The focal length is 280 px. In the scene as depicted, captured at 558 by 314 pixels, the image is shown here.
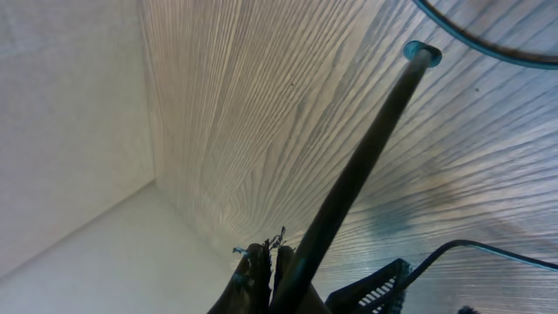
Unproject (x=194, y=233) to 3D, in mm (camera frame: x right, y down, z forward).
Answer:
(-282, 268, 973)

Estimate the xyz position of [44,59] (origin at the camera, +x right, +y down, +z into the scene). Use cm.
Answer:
(-28.6, -11.8, 34.5)

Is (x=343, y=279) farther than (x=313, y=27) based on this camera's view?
Yes

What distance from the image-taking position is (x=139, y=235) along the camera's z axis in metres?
0.910

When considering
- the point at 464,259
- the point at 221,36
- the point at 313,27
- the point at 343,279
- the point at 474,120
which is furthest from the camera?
the point at 343,279

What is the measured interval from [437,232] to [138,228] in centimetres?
90.6

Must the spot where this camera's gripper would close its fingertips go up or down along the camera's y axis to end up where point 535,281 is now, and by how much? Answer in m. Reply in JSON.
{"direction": "down", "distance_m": 0.061}

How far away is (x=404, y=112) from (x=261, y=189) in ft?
0.914

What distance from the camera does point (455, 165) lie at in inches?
8.01

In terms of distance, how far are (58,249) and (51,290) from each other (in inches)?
4.18

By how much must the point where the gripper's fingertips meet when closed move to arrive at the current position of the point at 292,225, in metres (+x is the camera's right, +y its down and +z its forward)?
(0.025, 0.074, 0.345)

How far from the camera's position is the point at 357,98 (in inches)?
8.94

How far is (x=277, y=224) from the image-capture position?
0.477 m

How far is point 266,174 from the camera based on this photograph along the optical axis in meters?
0.404

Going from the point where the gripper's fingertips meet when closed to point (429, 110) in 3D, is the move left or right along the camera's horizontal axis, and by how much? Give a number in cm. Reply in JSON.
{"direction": "right", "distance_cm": 10.5}

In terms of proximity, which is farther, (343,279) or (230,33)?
(343,279)

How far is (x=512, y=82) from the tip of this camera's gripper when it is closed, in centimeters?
16.1

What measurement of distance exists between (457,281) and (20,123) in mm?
574

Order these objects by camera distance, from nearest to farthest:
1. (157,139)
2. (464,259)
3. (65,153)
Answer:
(464,259), (65,153), (157,139)

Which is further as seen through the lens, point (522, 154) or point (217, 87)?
point (217, 87)

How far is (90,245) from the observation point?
0.852m

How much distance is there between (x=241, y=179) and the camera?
47.4 centimetres

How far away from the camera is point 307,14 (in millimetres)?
214

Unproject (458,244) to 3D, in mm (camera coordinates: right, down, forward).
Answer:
(158, 77, 244)

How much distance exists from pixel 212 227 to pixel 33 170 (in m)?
0.425

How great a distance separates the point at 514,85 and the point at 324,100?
132 mm

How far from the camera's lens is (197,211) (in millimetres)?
811
